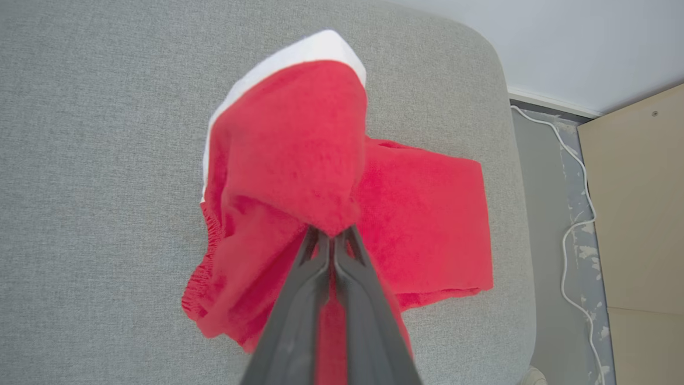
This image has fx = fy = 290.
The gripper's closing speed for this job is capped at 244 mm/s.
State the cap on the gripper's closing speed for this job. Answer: The gripper's closing speed is capped at 244 mm/s.
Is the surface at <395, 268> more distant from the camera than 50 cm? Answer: nope
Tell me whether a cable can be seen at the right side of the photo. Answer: Yes, a cable is visible.
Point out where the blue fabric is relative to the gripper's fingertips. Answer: The fabric is red rather than blue, and it lies at and around the gripper's fingertips.
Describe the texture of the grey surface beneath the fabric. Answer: The grey surface has a fine, woven-looking, speckled texture.
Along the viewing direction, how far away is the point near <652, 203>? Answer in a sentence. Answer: The point near <652, 203> lies at roughly 74.0 cm from the camera.
